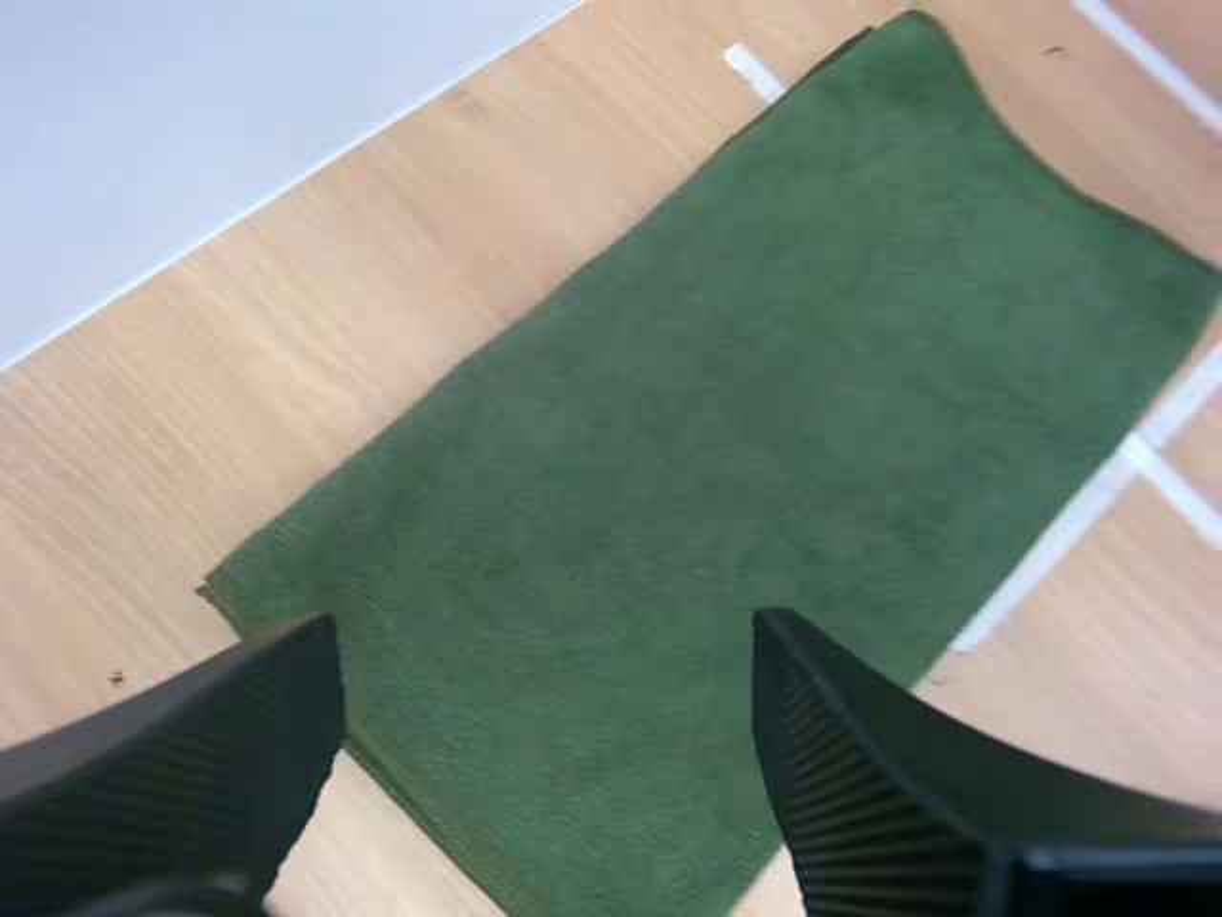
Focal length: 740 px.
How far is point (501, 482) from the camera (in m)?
0.261
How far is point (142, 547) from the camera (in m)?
0.251
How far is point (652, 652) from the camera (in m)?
0.249
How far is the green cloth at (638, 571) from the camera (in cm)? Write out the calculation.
Physical size ≈ 34.0 cm
Endpoints: (403, 807), (1043, 166)
Apparent size = sqrt((1043 - 403)^2 + (807 - 166)^2) = 906 px
Depth = focal length * physical size / apparent size = 740 * 34.0 / 906 = 27.8 cm
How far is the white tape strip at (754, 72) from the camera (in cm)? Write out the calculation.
Physical size ≈ 3.0 cm
Endpoints: (729, 47), (777, 96)
Apparent size = sqrt((777 - 729)^2 + (96 - 47)^2) = 69 px
Depth = focal length * physical size / apparent size = 740 * 3.0 / 69 = 32.2 cm
